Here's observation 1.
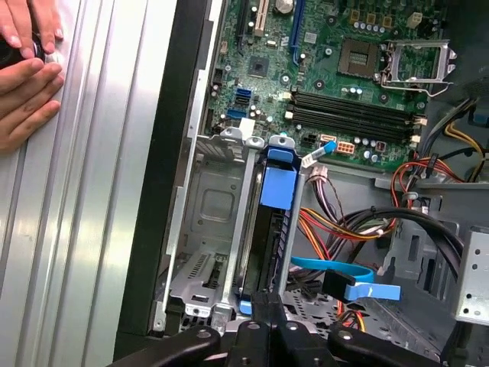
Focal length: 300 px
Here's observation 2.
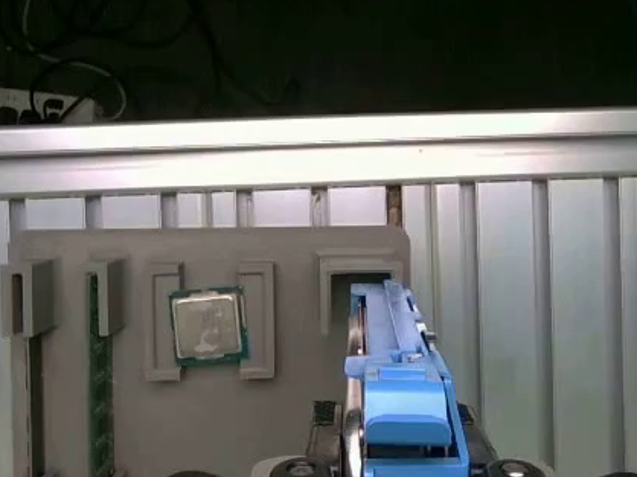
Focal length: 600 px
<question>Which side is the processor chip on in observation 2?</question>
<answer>Left</answer>
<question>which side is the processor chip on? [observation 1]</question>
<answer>Right</answer>
